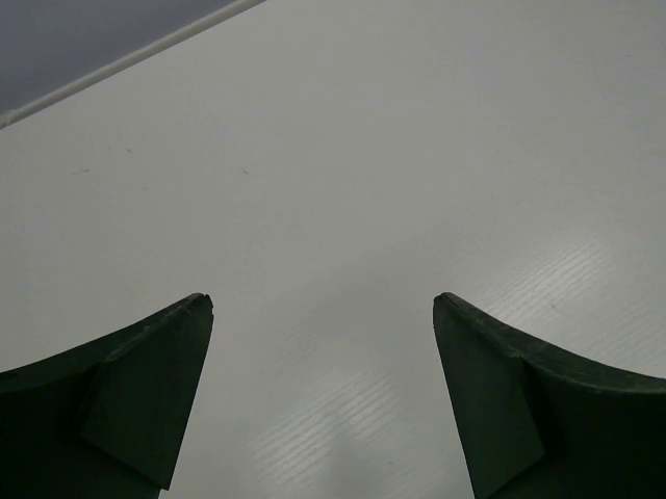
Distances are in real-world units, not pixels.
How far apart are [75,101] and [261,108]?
0.246 m

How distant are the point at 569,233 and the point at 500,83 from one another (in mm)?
178

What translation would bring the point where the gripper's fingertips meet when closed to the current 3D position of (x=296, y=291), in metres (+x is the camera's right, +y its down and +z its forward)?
(-0.027, 0.014, 0.192)

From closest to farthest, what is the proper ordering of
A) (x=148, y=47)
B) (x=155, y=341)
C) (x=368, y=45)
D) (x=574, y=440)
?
1. (x=574, y=440)
2. (x=155, y=341)
3. (x=368, y=45)
4. (x=148, y=47)

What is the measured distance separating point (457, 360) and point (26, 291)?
41.8 centimetres

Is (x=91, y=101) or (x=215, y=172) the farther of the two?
(x=91, y=101)

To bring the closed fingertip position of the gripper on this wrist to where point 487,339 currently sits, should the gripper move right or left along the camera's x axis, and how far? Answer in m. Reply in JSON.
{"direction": "right", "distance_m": 0.042}

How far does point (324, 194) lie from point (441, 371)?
0.186m

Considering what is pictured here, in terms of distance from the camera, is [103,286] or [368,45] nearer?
[103,286]

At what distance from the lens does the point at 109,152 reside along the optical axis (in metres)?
0.447

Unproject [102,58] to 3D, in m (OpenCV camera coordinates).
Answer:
(-0.304, -0.257, 0.525)

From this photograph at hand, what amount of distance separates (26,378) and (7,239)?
440 millimetres

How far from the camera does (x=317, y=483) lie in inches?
10.80

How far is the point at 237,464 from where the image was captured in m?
0.288

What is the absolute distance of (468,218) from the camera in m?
0.347

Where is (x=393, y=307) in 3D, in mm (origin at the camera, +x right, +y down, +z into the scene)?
(46, 41, 322)

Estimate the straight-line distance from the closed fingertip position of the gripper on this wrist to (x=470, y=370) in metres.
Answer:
0.060

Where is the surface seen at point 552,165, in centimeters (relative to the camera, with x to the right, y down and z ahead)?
(19.1, -7.9, 35.7)

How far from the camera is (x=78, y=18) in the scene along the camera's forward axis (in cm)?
47.8

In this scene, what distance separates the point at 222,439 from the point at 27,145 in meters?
0.422

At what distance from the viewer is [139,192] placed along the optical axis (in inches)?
16.32

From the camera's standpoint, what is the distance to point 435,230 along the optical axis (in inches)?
13.64

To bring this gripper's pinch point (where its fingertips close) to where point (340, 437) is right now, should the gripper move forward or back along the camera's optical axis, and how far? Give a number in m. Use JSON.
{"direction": "forward", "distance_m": 0.136}

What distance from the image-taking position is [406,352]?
12.00 inches

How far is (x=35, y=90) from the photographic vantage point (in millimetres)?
515

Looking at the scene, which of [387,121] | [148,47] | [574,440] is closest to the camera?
[574,440]

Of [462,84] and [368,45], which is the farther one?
[368,45]
